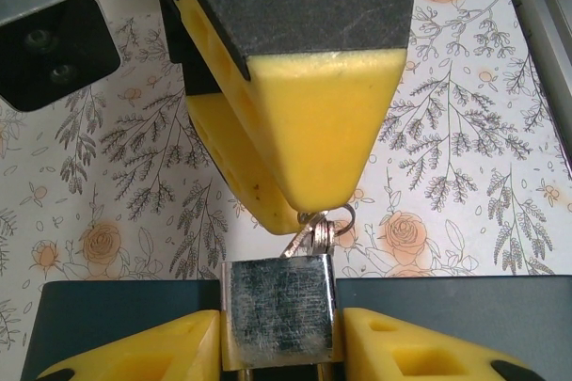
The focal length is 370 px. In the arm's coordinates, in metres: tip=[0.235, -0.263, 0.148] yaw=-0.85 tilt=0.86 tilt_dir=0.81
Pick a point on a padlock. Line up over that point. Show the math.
Padlock: pixel (276, 307)
Spot straight below the gripper: (281, 325)
Gap right in the picture ≈ -0.001 m
Gap up in the picture ≈ 0.003 m
Picture right, in the arm's axes = (cos(yaw), sin(yaw)) = (cos(-0.85), sin(-0.85)) = (0.660, -0.751)
Picture up, in the arm's axes = (-sin(yaw), cos(yaw)) = (0.751, 0.660)
Move = gap right · picture right + gap up · picture up = -0.001 · (0.660, -0.751) + 0.003 · (0.751, 0.660) = (0.002, 0.003) m
New position = tip + move = (0.235, -0.263) + (0.002, 0.003) = (0.237, -0.260) m
Distance to move = √(0.002² + 0.003²) = 0.004 m
Lined up to begin with (within 0.02 m)? 0.004 < 0.02, so yes
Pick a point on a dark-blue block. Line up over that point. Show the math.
Dark-blue block: pixel (112, 314)
Spot straight below the gripper: (281, 325)
Gap right in the picture ≈ -0.051 m
Gap up in the picture ≈ 0.003 m
Picture right, in the arm's axes = (cos(yaw), sin(yaw)) = (cos(-0.85), sin(-0.85)) = (0.660, -0.751)
Picture up, in the arm's axes = (-sin(yaw), cos(yaw)) = (0.751, 0.660)
Move = gap right · picture right + gap up · picture up = -0.051 · (0.660, -0.751) + 0.003 · (0.751, 0.660) = (-0.031, 0.040) m
New position = tip + move = (0.235, -0.263) + (-0.031, 0.040) = (0.204, -0.223) m
Distance to move = √((-0.031)² + 0.040²) = 0.051 m
Lined up to begin with (within 0.02 m)? 0.051 ≥ 0.02, so no
